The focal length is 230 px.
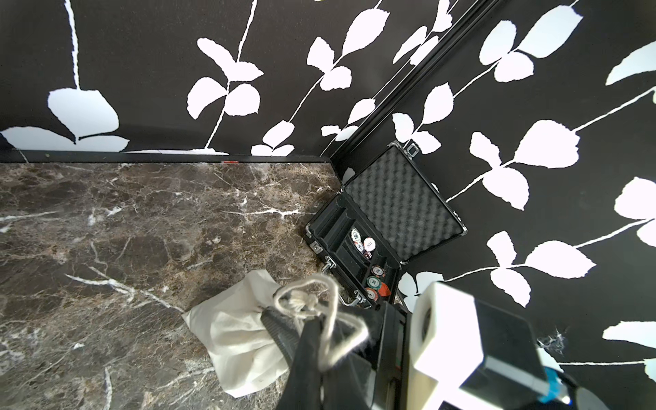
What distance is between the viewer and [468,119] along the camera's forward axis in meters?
0.600

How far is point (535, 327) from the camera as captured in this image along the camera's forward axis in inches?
21.64

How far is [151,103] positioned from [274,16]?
24.5 cm

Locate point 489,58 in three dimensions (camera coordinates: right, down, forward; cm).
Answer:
(40.7, -32.1, 55.8)

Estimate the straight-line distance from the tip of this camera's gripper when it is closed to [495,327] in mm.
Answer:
76

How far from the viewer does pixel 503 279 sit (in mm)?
583

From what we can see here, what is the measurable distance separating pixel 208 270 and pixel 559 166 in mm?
742

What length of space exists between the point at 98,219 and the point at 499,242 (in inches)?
32.50

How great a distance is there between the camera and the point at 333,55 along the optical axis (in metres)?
0.480

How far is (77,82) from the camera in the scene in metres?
0.314

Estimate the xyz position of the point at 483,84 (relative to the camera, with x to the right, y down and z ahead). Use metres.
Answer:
(0.402, -0.267, 0.571)

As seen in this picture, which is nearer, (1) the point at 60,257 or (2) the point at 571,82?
(1) the point at 60,257

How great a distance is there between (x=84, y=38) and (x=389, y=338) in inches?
17.85

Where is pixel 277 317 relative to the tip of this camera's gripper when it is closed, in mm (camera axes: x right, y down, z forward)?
(-32, 28, 67)

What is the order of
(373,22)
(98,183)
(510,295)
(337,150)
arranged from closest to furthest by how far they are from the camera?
(98,183), (373,22), (510,295), (337,150)

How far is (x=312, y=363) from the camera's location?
69mm

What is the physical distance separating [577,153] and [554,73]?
166 mm

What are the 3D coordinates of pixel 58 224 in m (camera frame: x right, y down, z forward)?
(-0.368, 0.033, 0.319)

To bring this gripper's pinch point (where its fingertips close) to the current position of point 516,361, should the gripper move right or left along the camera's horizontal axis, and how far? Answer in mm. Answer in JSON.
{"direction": "right", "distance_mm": 77}

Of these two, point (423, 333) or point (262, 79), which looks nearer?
point (423, 333)

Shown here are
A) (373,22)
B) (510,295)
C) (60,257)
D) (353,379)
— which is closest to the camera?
(353,379)

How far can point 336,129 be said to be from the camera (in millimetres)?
733

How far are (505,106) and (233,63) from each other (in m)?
0.609

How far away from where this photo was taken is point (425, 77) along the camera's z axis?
0.658m

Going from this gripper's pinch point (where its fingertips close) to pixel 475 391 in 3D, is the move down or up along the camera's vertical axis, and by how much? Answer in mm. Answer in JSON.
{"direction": "down", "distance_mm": 28}

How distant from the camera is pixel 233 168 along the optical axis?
55.1 centimetres
